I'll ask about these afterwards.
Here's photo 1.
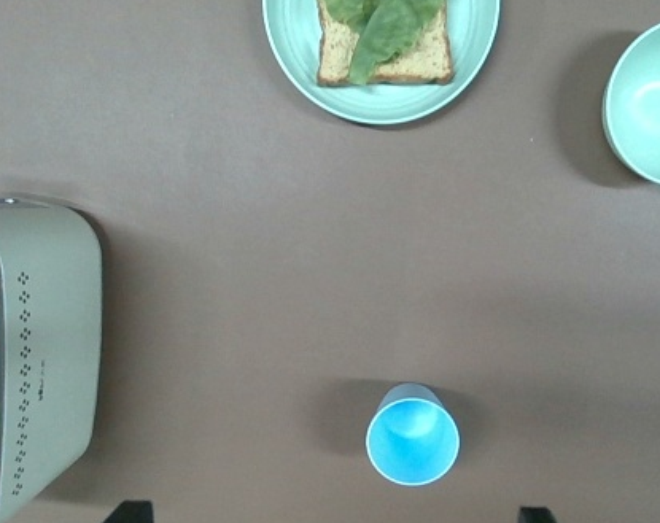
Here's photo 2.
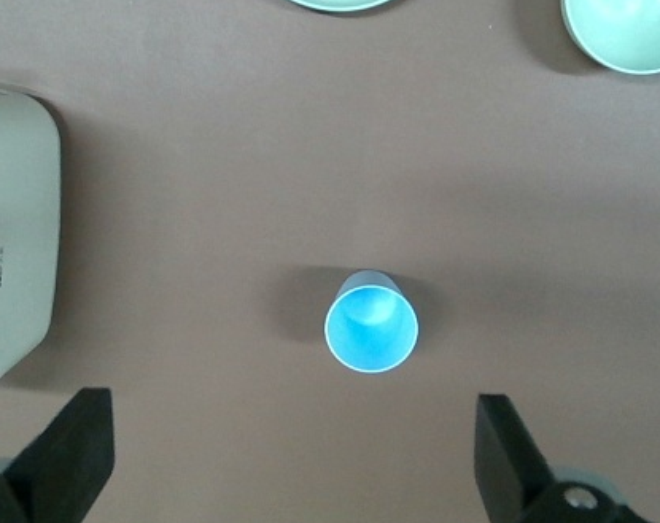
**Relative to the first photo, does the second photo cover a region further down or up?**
down

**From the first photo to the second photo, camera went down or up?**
down

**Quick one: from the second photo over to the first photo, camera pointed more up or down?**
up

